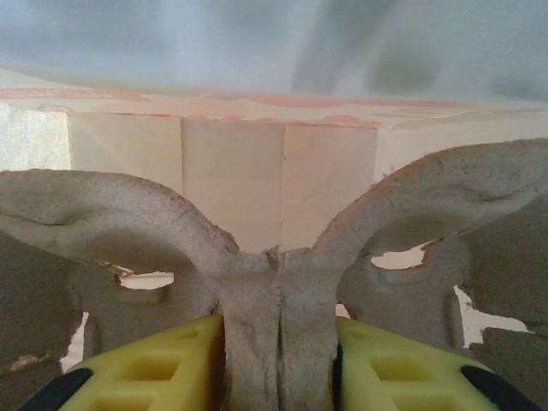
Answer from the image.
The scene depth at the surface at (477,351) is 4.7 inches.
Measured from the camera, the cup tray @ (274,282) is 2.5 inches away.
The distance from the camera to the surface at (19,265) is 3.5 inches.
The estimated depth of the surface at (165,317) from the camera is 4.2 inches.
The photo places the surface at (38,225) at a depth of 2.7 inches.
